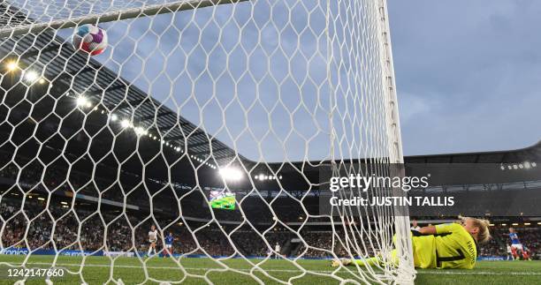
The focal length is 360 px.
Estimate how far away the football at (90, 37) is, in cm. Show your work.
Edges: (72, 39), (108, 39)
Real span ≈ 33.1 cm
Span in pixels = 108 − 72 = 36 px
Distance = focal length × real span / span in pixels = 360 × 33.1 / 36 = 331.0 cm
